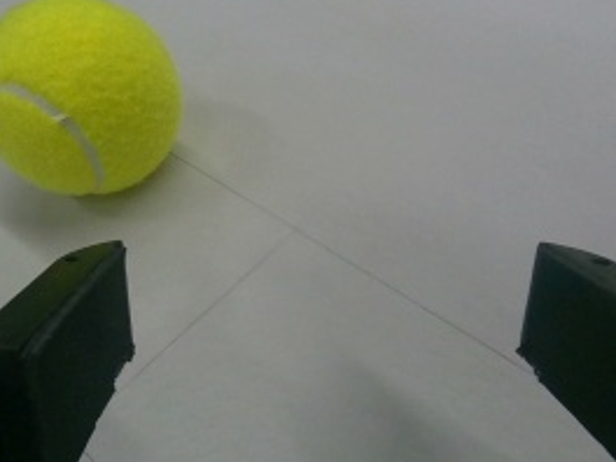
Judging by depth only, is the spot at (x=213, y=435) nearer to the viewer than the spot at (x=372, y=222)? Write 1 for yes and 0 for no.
1
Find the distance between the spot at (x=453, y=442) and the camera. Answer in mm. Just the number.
129
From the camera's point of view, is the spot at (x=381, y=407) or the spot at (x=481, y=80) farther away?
spot at (x=481, y=80)
